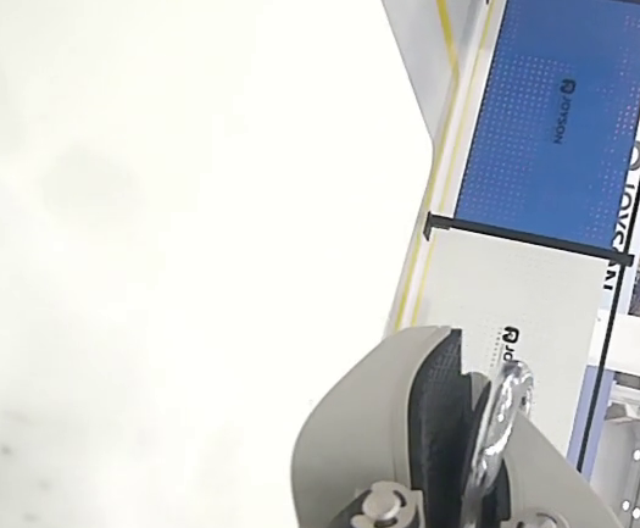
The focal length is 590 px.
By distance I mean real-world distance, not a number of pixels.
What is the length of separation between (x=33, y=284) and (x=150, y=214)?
0.066m

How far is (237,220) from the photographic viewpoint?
365 millimetres

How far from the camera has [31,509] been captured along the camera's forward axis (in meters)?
0.263

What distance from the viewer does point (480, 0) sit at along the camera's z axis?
318.5 cm

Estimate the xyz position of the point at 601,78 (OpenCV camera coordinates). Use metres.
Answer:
(1.436, -0.985, 2.992)

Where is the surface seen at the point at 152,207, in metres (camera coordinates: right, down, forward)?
(-0.074, -0.024, 0.302)

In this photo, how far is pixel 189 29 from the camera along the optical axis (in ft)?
0.985

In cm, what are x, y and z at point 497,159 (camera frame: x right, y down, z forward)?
(92.6, -56.6, 311.9)

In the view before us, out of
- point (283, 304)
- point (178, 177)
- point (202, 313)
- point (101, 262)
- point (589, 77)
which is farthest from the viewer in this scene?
point (589, 77)

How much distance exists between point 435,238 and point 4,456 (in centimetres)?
305.7

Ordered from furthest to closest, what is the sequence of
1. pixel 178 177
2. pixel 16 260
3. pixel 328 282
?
pixel 328 282
pixel 178 177
pixel 16 260

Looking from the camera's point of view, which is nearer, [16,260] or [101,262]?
[16,260]

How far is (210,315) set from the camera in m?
0.358

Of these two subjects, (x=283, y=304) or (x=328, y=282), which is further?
(x=328, y=282)

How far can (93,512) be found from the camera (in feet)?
0.980

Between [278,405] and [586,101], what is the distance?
9.995 feet

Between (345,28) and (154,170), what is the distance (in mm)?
200

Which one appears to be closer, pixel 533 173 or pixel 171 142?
pixel 171 142

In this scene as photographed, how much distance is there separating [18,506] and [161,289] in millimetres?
115

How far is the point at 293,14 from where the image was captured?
1.222 feet

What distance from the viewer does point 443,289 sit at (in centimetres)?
313.5

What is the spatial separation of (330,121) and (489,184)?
2.830 metres

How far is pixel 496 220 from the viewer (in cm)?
307.1
